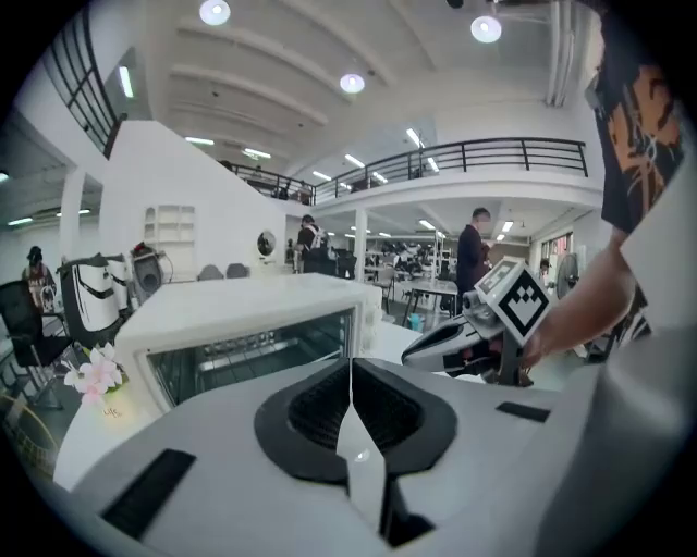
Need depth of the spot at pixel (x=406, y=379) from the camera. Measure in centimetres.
7.4

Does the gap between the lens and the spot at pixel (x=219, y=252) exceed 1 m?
Yes

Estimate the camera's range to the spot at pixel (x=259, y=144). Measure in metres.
4.334

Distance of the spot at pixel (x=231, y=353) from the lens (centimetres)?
35.6

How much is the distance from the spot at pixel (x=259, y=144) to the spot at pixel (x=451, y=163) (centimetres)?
594.8

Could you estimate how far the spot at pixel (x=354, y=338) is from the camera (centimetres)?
32.6

